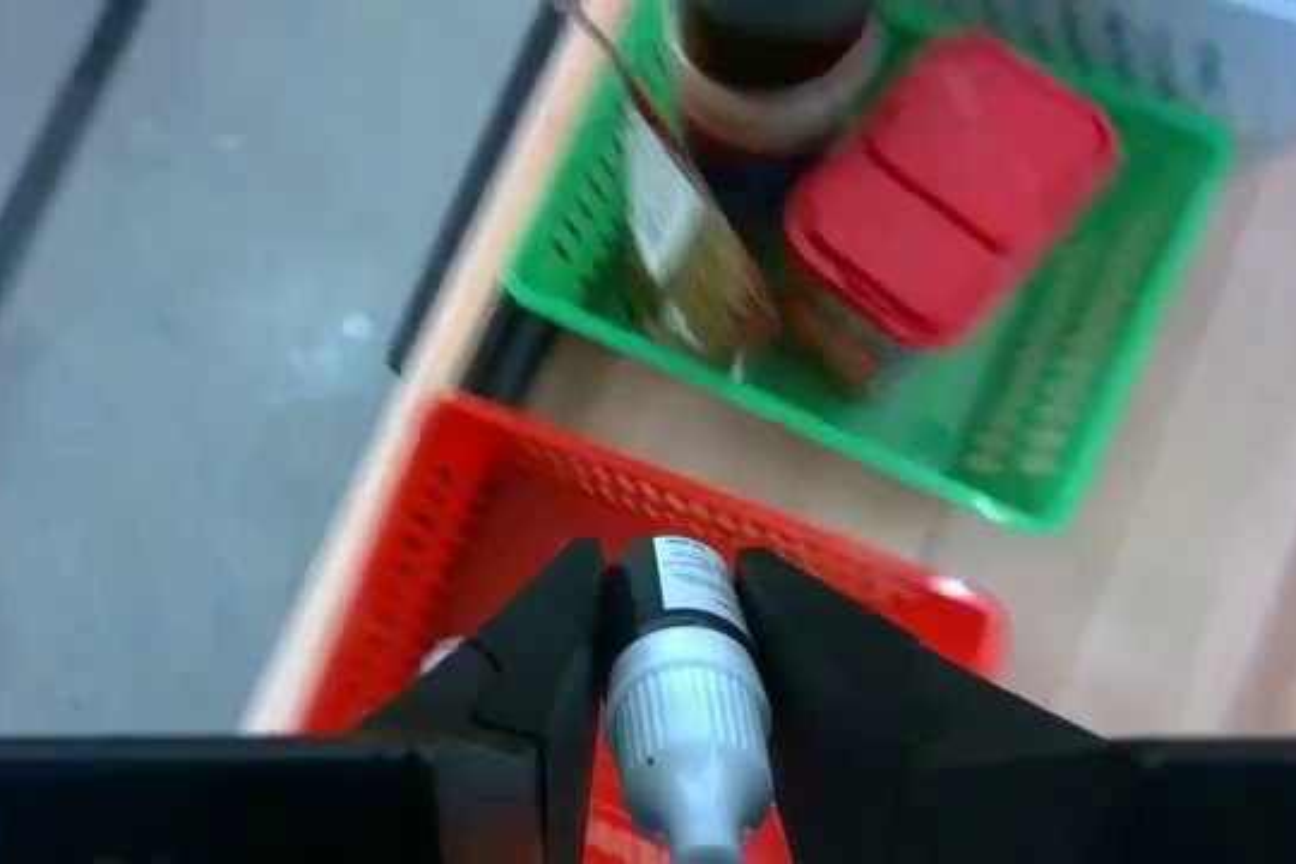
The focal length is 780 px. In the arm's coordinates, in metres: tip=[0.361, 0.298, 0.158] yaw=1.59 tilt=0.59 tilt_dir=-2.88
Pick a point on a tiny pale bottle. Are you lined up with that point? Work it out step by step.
Tiny pale bottle: pixel (680, 685)
Going straight down, the gripper lands at: (671, 575)
Error right in the picture ≈ 0.003 m
Error up in the picture ≈ -0.012 m
Picture right, in the arm's axes = (cos(yaw), sin(yaw)) = (cos(1.59), sin(1.59)) = (-0.019, 1.000)
Picture up, in the arm's axes = (-sin(yaw), cos(yaw)) = (-1.000, -0.019)
Move = error right · picture right + error up · picture up = 0.003 · (-0.019, 1.000) + (-0.012) · (-1.000, -0.019) = (0.012, 0.003) m
Target = tip + move = (0.361, 0.298) + (0.012, 0.003) = (0.373, 0.301) m
Distance to move = √(0.012² + 0.003²) = 0.012 m
Lined up (within 0.02 m)? 0.012 < 0.02, so yes
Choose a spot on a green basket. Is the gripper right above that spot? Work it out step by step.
Green basket: pixel (1026, 382)
Going straight down, the gripper lands at: (671, 575)
Error right in the picture ≈ 0.094 m
Error up in the picture ≈ 0.059 m
Picture right, in the arm's axes = (cos(yaw), sin(yaw)) = (cos(1.59), sin(1.59)) = (-0.019, 1.000)
Picture up, in the arm's axes = (-sin(yaw), cos(yaw)) = (-1.000, -0.019)
Move = error right · picture right + error up · picture up = 0.094 · (-0.019, 1.000) + 0.059 · (-1.000, -0.019) = (-0.061, 0.093) m
Target = tip + move = (0.361, 0.298) + (-0.061, 0.093) = (0.300, 0.391) m
Distance to move = √((-0.061)² + 0.093²) = 0.111 m
Lined up (within 0.02 m)? 0.111 ≥ 0.02, so no
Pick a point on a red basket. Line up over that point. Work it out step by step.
Red basket: pixel (620, 519)
Going straight down, the gripper lands at: (671, 575)
Error right in the picture ≈ -0.026 m
Error up in the picture ≈ 0.024 m
Picture right, in the arm's axes = (cos(yaw), sin(yaw)) = (cos(1.59), sin(1.59)) = (-0.019, 1.000)
Picture up, in the arm's axes = (-sin(yaw), cos(yaw)) = (-1.000, -0.019)
Move = error right · picture right + error up · picture up = -0.026 · (-0.019, 1.000) + 0.024 · (-1.000, -0.019) = (-0.024, -0.026) m
Target = tip + move = (0.361, 0.298) + (-0.024, -0.026) = (0.337, 0.272) m
Distance to move = √((-0.024)² + (-0.026)²) = 0.035 m
Lined up before the move (within 0.02 m)? 0.035 ≥ 0.02, so no
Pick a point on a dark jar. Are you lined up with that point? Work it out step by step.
Dark jar: pixel (766, 58)
Going straight down, the gripper lands at: (671, 575)
Error right in the picture ≈ 0.020 m
Error up in the picture ≈ 0.104 m
Picture right, in the arm's axes = (cos(yaw), sin(yaw)) = (cos(1.59), sin(1.59)) = (-0.019, 1.000)
Picture up, in the arm's axes = (-sin(yaw), cos(yaw)) = (-1.000, -0.019)
Move = error right · picture right + error up · picture up = 0.020 · (-0.019, 1.000) + 0.104 · (-1.000, -0.019) = (-0.104, 0.018) m
Target = tip + move = (0.361, 0.298) + (-0.104, 0.018) = (0.257, 0.316) m
Distance to move = √((-0.104)² + 0.018²) = 0.106 m
Lined up (within 0.02 m)? 0.106 ≥ 0.02, so no
